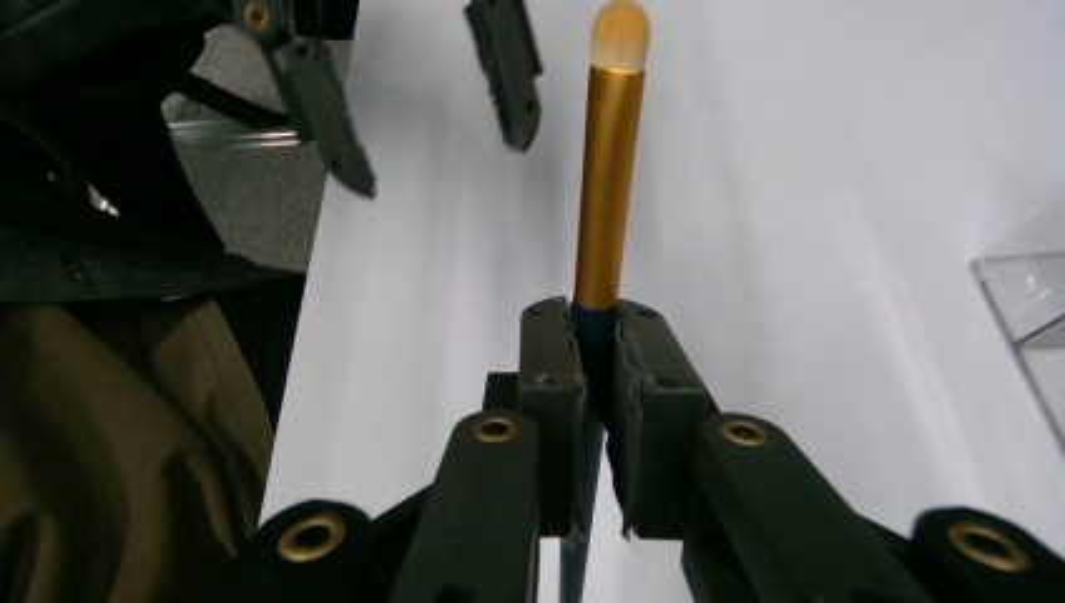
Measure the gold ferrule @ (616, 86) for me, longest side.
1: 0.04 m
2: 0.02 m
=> 1
